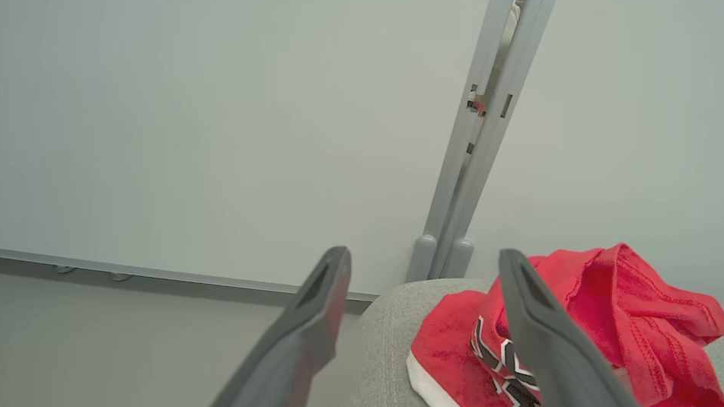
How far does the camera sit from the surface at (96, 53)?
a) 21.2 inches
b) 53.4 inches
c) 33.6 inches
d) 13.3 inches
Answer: a
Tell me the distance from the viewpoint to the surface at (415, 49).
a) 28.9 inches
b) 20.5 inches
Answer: b
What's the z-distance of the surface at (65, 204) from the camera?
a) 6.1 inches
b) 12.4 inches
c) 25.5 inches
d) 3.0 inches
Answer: c
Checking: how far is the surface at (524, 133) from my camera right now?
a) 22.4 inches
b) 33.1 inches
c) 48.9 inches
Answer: a
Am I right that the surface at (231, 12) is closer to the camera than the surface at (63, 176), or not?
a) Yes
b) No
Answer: a
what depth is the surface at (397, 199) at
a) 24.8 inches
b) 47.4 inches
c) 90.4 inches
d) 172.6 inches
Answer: a
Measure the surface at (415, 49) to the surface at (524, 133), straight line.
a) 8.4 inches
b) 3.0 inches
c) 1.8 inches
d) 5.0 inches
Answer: a
